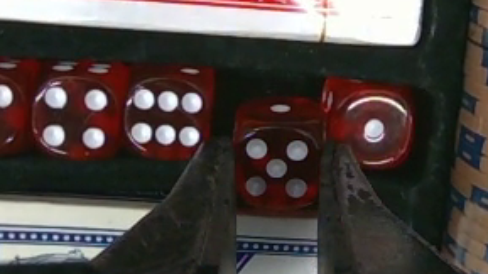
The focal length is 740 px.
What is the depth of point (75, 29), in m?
0.141
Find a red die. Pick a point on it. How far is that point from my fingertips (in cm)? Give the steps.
Where the fingertips would meet: at (281, 166), depth ≈ 14.8 cm
Red die: at (279, 127), depth ≈ 14.6 cm
Forward = object depth − fingertip depth = 14.6 − 14.8 = -0.2 cm
Right of the fingertips ≈ 0.0 cm
Down from the fingertips ≈ -0.8 cm
Straight-line distance = √(forward² + right² + down²) = √((-0.2)² + 0.0² + (-0.8)²) = 0.8 cm
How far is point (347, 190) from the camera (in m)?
0.112
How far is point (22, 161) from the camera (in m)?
0.144
